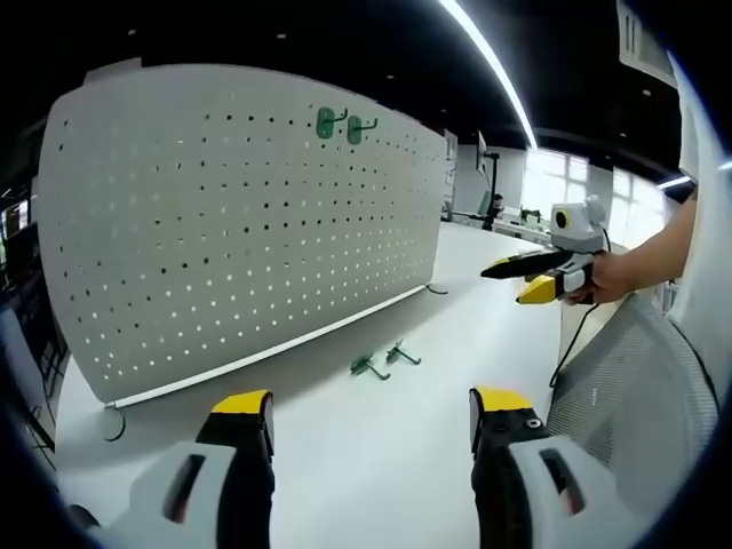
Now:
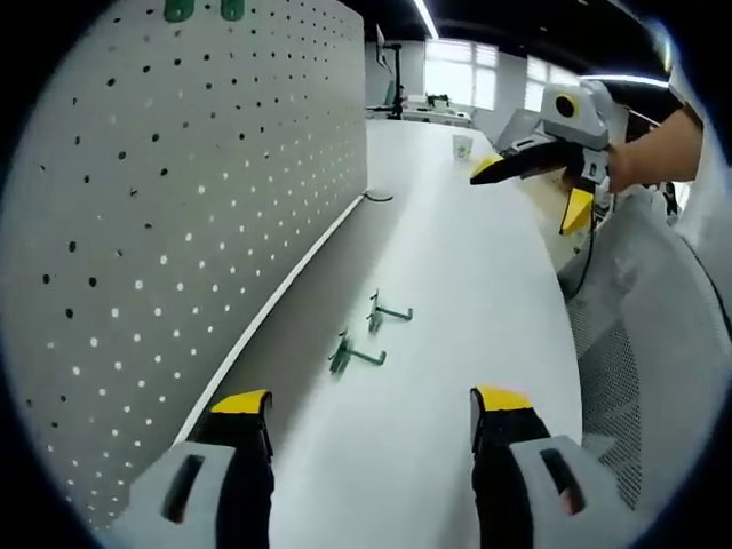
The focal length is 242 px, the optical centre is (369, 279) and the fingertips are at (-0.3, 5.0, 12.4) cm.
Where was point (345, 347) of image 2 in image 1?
[366, 362]
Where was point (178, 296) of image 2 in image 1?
[248, 297]
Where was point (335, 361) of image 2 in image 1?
[356, 366]
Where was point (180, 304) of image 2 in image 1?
[246, 302]
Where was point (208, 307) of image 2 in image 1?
[263, 315]
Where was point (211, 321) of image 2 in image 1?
[259, 324]
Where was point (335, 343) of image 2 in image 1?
[361, 360]
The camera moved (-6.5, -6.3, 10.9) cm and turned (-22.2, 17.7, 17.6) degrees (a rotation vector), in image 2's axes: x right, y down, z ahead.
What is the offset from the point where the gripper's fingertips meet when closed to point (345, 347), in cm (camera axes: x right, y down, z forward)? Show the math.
Same point in image 1: (366, 362)
Lens distortion: small
Corrected for the turn = (366, 362) rotated by (22.2, -17.7, -17.6) degrees = (302, 276)
Disparity in y = 276 - 347 = -71 px
Pixels from centre = 276 - 279 = -3 px
Depth = (focal length × move down - pixels from centre × move ahead) / disparity = (242 × (-6.3) - (-3) × 10.9) / (-71) = (-1524.6 - (-32.7)) / (-71) = -1491.9 / (-71) = 21.0 cm
Right of the camera ≈ -2.2 cm
Down from the camera ≈ 6.0 cm
From the fingertips = (right, down, depth) - fingertips = (-2.2, 6.0, 21.0) - (-0.3, 5.0, 12.4) = (-1.9, 1.0, 8.6) cm
Is that point where the fingertips would close? no
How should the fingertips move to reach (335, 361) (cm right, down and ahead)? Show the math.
Same point in image 1: (356, 366)
Lens distortion: small
Corrected for the turn = (356, 366) rotated by (22.2, -17.7, -17.6) degrees = (294, 283)
Disparity in y = 283 - 361 = -78 px
Pixels from centre = 283 - 279 = 4 px
Depth = (focal length × move down - pixels from centre × move ahead) / disparity = (242 × (-6.3) - 4 × 10.9) / (-78) = (-1524.6 - 43.6) / (-78) = -1568.2 / (-78) = 20.1 cm
Right of the camera ≈ -2.9 cm
Down from the camera ≈ 7.1 cm
From the fingertips = (right, down, depth) - fingertips = (-2.9, 7.1, 20.1) - (-0.3, 5.0, 12.4) = (-2.6, 2.1, 7.7) cm
Is that point where the fingertips would close? no
